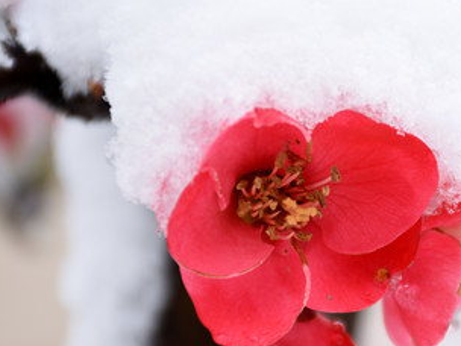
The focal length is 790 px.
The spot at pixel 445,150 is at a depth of 0.12 metres.
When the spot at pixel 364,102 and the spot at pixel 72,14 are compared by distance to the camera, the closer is the spot at pixel 364,102.
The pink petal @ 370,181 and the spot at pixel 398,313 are 0.03 metres apart.
